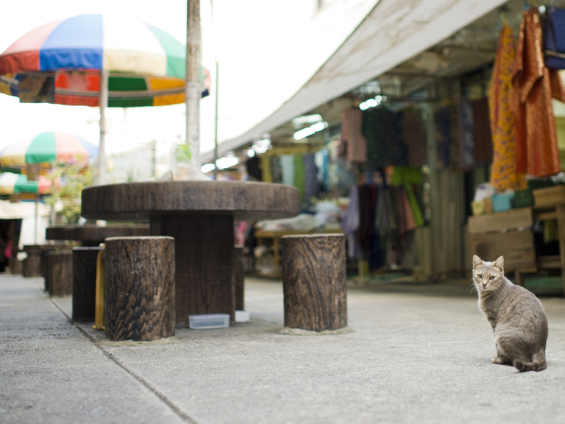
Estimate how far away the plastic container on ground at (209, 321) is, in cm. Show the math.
Edges: (189, 322), (229, 320)
Actual size ~ 19.5 cm
Size in pixels = sqrt((229 - 189)**2 + (322 - 320)**2) = 40 px
Focal length ~ 580 px
Distance from the camera = focal length * actual size / size in pixels = 580 * 19.5 / 40 = 282.8 cm
